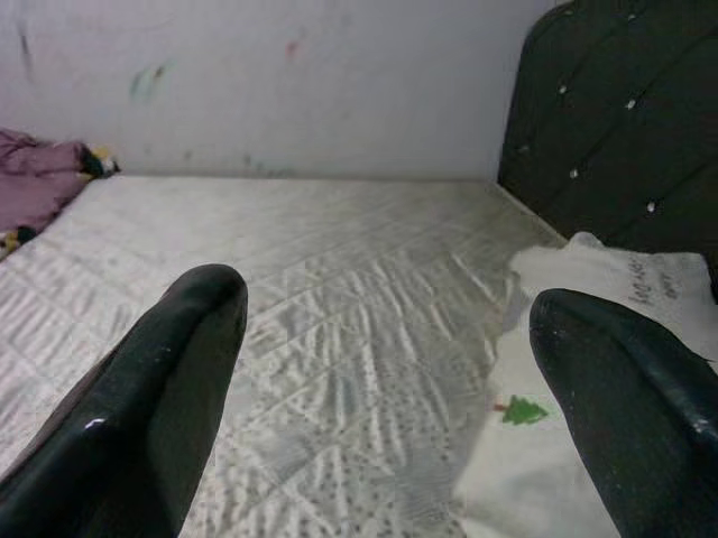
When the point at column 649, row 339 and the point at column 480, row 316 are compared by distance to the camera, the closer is the point at column 649, row 339.
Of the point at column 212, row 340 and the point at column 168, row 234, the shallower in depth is the point at column 212, row 340.
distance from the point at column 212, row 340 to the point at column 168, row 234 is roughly 1.066 m
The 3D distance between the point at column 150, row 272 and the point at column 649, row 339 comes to 0.955 m.
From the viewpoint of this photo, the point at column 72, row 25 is 1.231 m away.
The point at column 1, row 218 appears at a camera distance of 1.008 m.
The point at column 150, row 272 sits 0.905 m from the camera.
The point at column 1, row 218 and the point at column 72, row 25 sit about 0.590 m from each other.
